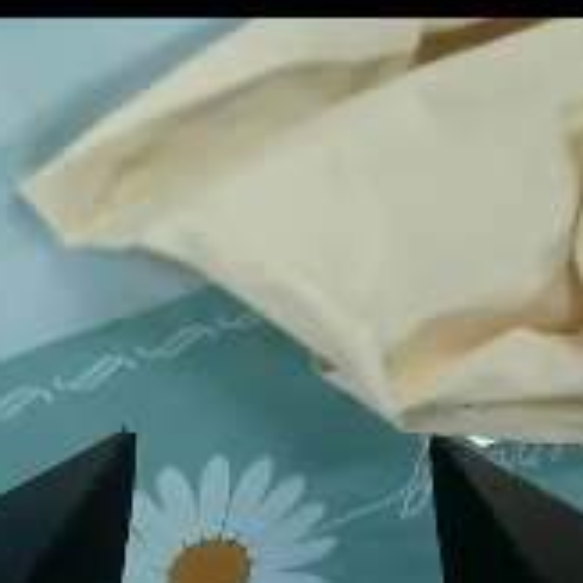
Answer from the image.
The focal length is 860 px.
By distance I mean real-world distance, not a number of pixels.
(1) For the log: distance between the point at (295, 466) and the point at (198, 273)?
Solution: approx 10.0 centimeters
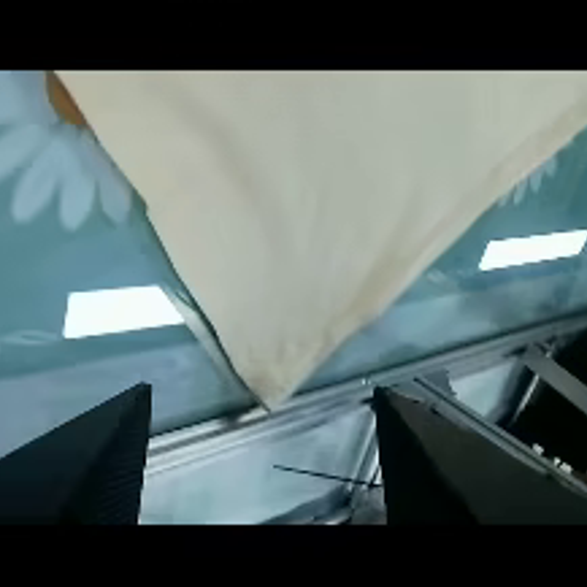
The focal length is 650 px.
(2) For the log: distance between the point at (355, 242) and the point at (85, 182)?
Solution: approx 16.9 centimeters
